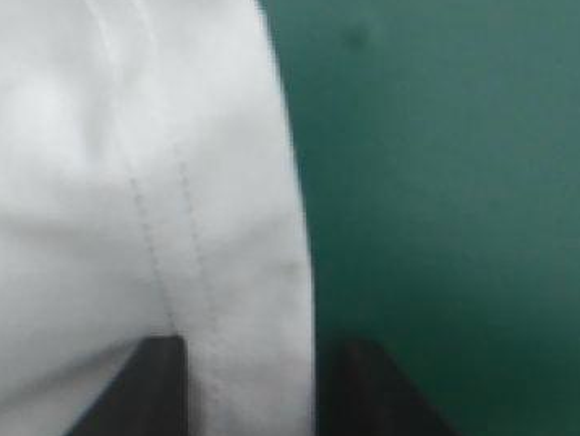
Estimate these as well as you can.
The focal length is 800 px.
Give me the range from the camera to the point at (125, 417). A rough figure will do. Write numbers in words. ninety-four millimetres
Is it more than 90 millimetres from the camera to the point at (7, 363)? yes
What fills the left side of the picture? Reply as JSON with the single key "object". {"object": "white fabric"}
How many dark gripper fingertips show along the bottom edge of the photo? Two
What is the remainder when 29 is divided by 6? Five
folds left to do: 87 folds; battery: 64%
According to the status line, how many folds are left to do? 87 folds
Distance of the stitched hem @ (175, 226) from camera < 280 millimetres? yes
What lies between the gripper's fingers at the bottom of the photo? The edge of the white cloth
